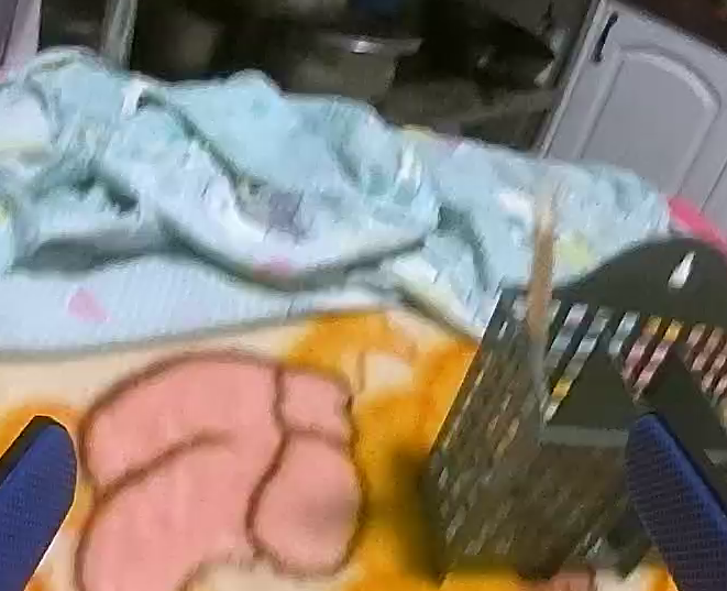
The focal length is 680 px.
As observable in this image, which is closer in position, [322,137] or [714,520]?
[714,520]

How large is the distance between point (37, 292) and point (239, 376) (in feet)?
0.40

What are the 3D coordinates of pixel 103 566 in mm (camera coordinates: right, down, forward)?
(-106, 114, 252)

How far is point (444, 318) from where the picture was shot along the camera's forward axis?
17.24 inches

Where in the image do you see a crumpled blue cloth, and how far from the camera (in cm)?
[165,200], 39.5 cm

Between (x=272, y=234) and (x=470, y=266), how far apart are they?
13.8 centimetres

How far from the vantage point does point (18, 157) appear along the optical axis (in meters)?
0.41

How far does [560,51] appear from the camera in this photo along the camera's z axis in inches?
57.29

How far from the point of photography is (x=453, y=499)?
0.971 ft

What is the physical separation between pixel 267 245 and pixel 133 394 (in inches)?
5.32

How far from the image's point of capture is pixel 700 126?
1330 mm

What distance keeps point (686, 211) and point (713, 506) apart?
0.74m

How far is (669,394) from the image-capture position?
0.31 metres

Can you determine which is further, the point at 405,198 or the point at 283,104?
the point at 283,104

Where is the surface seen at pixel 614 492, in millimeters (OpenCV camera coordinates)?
(107, 85, 268)

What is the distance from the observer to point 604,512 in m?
0.28

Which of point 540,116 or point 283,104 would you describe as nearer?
point 283,104

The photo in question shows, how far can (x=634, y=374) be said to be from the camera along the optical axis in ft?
1.07
